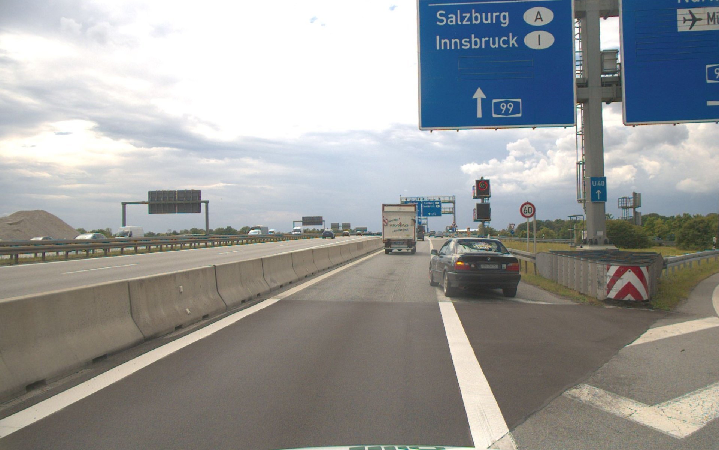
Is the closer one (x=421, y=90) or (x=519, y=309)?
(x=519, y=309)

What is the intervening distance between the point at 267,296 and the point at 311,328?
4768 mm

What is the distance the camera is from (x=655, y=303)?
40.9 ft

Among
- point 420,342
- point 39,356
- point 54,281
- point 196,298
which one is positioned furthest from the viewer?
point 54,281

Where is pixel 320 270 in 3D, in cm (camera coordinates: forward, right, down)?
(2227, -164, 173)

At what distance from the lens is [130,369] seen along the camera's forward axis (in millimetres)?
6627

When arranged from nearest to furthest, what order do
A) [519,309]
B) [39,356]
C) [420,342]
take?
[39,356] < [420,342] < [519,309]

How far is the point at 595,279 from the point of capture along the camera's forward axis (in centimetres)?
1351

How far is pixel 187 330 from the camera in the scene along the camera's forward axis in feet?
30.2

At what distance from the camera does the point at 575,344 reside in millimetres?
8233

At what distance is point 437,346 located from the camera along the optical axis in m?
8.00

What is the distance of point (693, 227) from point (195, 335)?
194 feet

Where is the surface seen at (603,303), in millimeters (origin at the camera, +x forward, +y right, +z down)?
(12633, 4976, 1637)

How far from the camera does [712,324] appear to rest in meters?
10.3

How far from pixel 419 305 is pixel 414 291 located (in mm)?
3016

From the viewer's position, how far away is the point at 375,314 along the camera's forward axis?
11063 millimetres

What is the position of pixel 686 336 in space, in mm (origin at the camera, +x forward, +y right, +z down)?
(8992, 4784, 1633)

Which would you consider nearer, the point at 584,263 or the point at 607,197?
the point at 584,263

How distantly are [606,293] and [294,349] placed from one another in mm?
7701

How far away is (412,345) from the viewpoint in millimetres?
8167

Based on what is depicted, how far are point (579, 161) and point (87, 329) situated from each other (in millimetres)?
20725

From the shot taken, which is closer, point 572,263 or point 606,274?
point 606,274

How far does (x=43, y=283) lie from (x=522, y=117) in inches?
657
